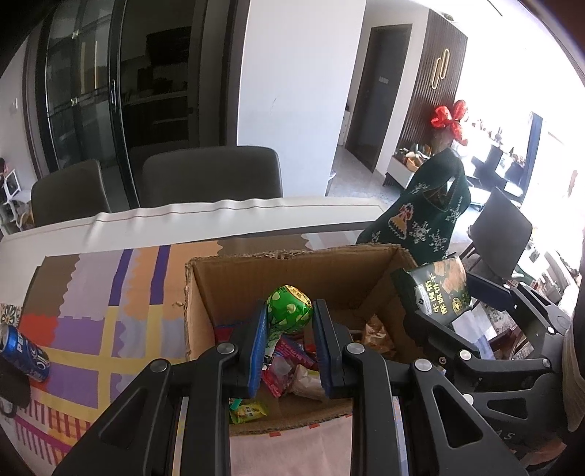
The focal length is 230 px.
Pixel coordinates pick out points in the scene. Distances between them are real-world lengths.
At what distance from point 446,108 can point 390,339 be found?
2.658m

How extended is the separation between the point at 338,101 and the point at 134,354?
1.372 meters

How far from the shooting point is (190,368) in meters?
0.069

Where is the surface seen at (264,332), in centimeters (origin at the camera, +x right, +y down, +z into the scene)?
(-1.1, 3.7, 9.6)

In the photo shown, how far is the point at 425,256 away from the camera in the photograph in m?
0.315

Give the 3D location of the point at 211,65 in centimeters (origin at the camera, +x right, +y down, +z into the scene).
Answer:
(-43.9, -103.1, 89.6)

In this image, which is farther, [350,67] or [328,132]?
[328,132]

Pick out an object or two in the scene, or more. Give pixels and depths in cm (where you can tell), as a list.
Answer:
- Pepsi can (24, 353)
- patchwork tablecloth (91, 311)
- open cardboard box (293, 271): 22.6 cm
- green-wrapped lollipop (290, 310): 10.6 cm

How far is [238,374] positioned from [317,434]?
237mm

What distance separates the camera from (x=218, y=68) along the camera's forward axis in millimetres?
905

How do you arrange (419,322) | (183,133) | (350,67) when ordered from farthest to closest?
(183,133) → (350,67) → (419,322)

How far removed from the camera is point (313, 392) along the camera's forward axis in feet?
0.712

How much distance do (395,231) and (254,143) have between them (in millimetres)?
1062

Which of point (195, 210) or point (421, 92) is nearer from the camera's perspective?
point (195, 210)

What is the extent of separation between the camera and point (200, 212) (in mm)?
484

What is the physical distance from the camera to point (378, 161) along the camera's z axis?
248.5cm

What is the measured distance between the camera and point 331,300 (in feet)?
0.958

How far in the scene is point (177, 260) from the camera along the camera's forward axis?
0.377 metres
